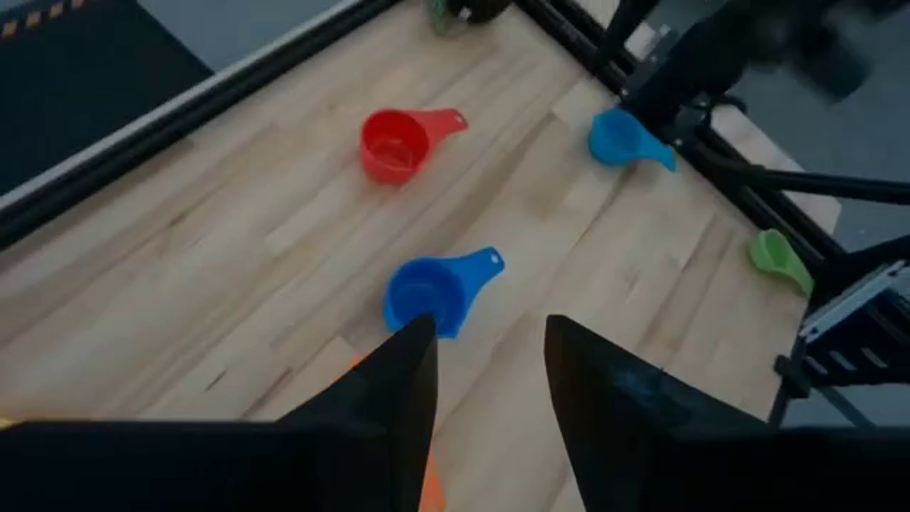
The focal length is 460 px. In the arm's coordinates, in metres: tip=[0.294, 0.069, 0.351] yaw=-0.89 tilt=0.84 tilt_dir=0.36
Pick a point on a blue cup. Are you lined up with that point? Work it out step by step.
Blue cup: at (437, 283)
Where the gripper would land if lowered straight down: (340, 440)
Error right in the picture ≈ 0.079 m
Error up in the picture ≈ 0.150 m
Picture right, in the arm's axes = (cos(yaw), sin(yaw)) = (cos(-0.89), sin(-0.89)) = (0.629, -0.777)
Picture up, in the arm's axes = (-sin(yaw), cos(yaw)) = (0.777, 0.629)
Move = error right * picture right + error up * picture up = 0.079 * (0.629, -0.777) + 0.150 * (0.777, 0.629) = (0.166, 0.033) m
Target = tip + move = (0.294, 0.069) + (0.166, 0.033) = (0.460, 0.102) m
Length of the move = sqrt(0.166^2 + 0.033^2) = 0.169 m
Lined up (within 0.02 m)? 0.169 >= 0.02, so no
